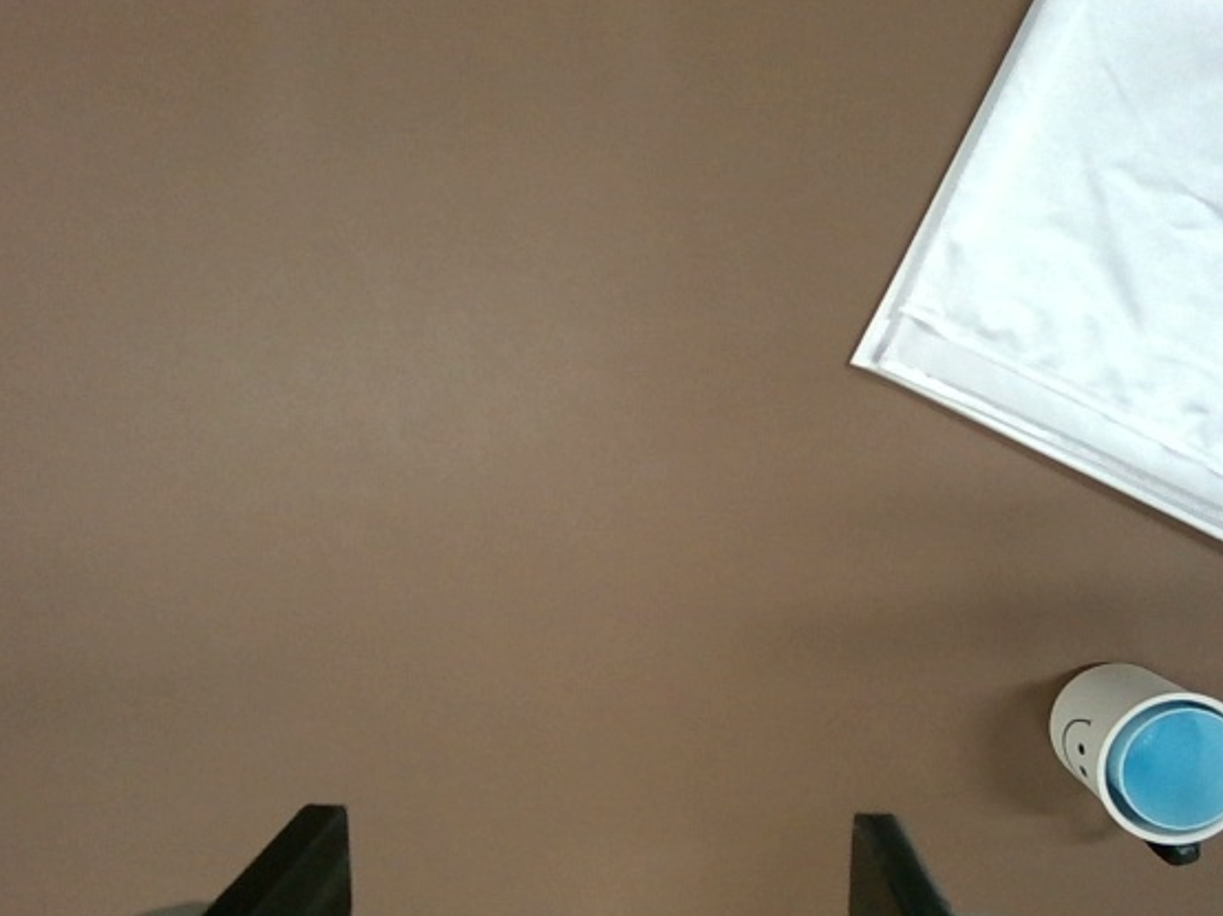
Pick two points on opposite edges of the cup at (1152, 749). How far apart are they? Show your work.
Real size ≈ 8.8 cm
Opposite edges: (1117, 821), (1182, 691)
Apparent size = √((1182 − 1117)² + (821 − 691)²) = 145 px
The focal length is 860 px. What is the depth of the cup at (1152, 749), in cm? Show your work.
Depth = focal length × real size ÷ apparent size = 860 × 8.8 ÷ 145 = 52.2 cm
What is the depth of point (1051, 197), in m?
0.555
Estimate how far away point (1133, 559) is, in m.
0.582
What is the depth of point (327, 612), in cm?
61.2
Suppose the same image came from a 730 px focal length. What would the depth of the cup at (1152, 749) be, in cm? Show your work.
Depth = focal length × real size ÷ apparent size = 730 × 8.8 ÷ 145 = 44.3 cm
